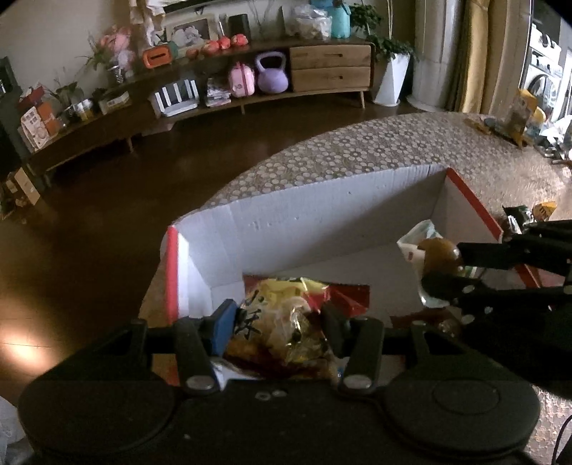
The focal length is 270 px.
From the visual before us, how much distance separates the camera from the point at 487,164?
1.289ft

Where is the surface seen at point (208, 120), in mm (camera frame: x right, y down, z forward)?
(-483, -824, 1602)

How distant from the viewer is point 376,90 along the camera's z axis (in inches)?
58.05

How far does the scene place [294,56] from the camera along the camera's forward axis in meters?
1.211

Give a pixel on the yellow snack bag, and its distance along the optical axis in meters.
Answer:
(282,322), 0.128 meters

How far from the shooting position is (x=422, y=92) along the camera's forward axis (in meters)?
1.443

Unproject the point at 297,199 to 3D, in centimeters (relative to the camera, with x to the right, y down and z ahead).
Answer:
(1.5, -3.9, 22.9)

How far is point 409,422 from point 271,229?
8.36 inches

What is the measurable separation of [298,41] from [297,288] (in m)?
1.606

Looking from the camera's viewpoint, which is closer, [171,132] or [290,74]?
[290,74]

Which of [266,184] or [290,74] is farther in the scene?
[290,74]

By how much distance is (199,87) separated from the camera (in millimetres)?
1415

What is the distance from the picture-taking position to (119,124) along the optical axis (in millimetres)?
1315

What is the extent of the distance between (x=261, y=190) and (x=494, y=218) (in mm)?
370

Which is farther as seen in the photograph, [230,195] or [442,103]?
[442,103]

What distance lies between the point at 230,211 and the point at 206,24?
5.647 feet

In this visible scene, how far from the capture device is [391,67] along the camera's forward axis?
4.182 ft

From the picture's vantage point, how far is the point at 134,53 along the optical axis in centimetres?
117.9
